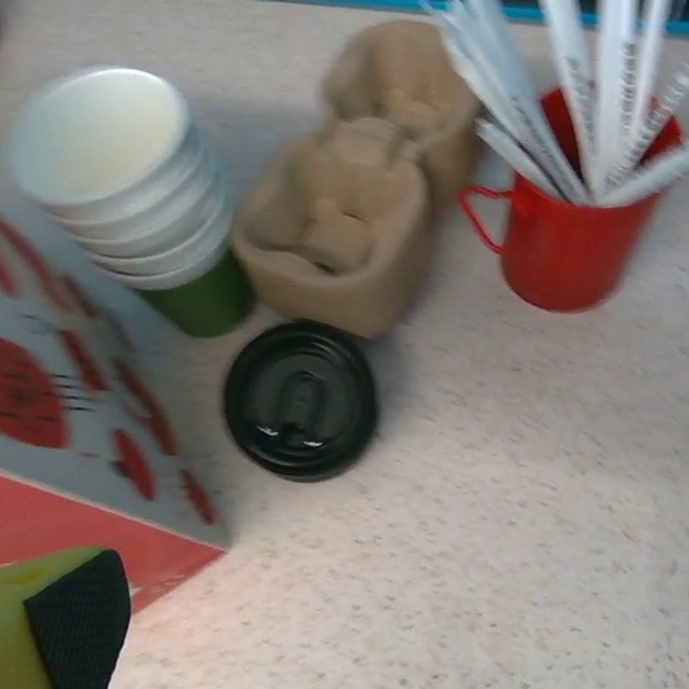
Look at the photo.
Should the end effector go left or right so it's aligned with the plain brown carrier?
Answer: left
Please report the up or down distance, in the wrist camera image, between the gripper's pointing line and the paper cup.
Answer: up by 1.5 inches
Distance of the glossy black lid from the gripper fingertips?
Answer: about 10.4 inches
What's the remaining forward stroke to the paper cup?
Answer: about 9.7 inches
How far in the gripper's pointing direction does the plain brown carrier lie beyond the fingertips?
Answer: about 12.1 inches
